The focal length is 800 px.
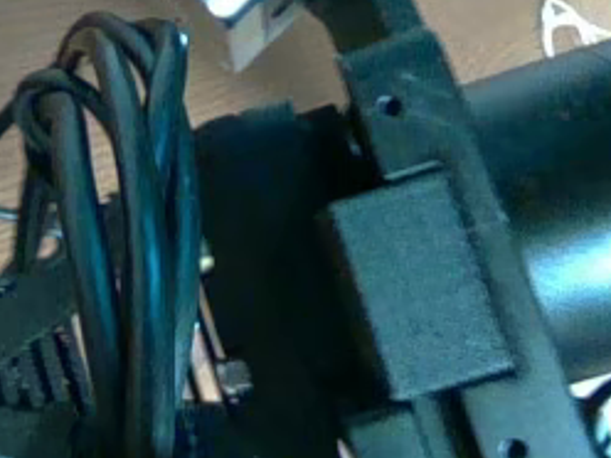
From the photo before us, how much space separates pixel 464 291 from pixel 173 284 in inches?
1.69

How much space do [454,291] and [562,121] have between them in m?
0.036

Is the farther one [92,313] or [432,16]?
[432,16]

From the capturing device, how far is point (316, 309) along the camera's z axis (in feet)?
0.430

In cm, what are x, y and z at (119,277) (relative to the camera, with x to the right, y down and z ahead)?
(-2.0, 0.5, 8.6)

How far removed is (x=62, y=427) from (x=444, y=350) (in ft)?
0.170

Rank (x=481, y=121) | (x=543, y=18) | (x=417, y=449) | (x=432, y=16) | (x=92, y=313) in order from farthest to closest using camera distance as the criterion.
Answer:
(x=543, y=18) > (x=432, y=16) > (x=481, y=121) > (x=417, y=449) > (x=92, y=313)

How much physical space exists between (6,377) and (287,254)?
6.3cm

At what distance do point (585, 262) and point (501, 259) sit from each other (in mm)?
20

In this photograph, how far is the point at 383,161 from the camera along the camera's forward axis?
0.374ft

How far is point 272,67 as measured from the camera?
49.6 centimetres

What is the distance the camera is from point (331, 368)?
130 millimetres

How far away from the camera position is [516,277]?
0.370 feet

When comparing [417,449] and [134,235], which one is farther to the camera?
[417,449]

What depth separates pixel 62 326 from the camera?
0.478 ft

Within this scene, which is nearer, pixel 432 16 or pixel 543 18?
pixel 432 16

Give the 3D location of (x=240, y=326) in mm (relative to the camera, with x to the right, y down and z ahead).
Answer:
(-11, 16, 131)

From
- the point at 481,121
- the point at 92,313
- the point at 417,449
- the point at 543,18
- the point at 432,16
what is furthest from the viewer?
the point at 543,18

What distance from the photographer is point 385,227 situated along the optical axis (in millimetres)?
113

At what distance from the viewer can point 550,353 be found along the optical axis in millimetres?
112

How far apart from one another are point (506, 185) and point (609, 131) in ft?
0.058

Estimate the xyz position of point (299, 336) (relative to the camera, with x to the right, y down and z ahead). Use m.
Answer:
(-0.002, 0.017, 0.131)

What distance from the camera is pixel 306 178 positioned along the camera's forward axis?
132 millimetres
